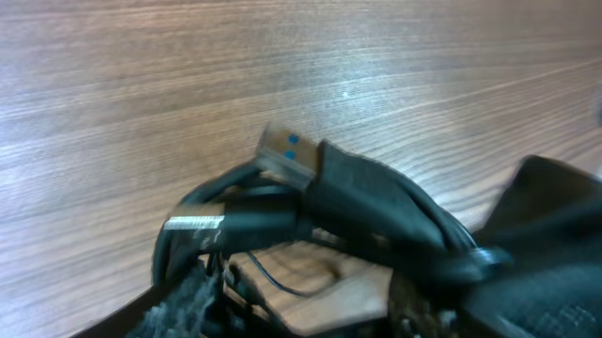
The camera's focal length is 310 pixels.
[request] Camera distance of the spot at (128, 278) (millimeters)?
[reply] 206 millimeters
[request] Which of the spot at (188, 265) and the spot at (24, 316) is the camera farther from?
[reply] the spot at (24, 316)
[request] Estimate the distance between the camera and the spot at (428, 255). (in millimeters)
[reply] 76 millimeters
[request] Assess if the spot at (364, 21) is at a larger distance from the camera than the spot at (36, 20). Reply YES or NO.
[reply] YES
